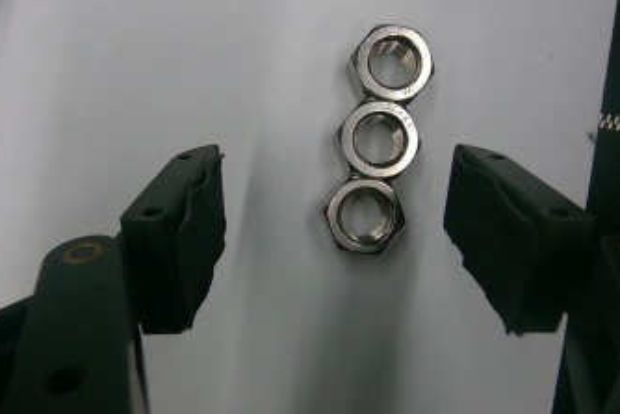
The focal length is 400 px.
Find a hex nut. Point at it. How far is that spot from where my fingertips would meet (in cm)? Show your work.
Where the fingertips would meet: at (326, 173), depth ≈ 10.8 cm
Hex nut: at (383, 112), depth ≈ 11.3 cm
Forward = object depth − fingertip depth = 11.3 − 10.8 = 0.5 cm
Right of the fingertips ≈ 1.6 cm
Down from the fingertips ≈ -1.8 cm
Distance = √(forward² + right² + down²) = √(0.5² + 1.6² + (-1.8)²) = 2.5 cm
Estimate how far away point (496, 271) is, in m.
0.079
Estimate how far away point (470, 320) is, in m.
0.121
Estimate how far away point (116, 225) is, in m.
0.118
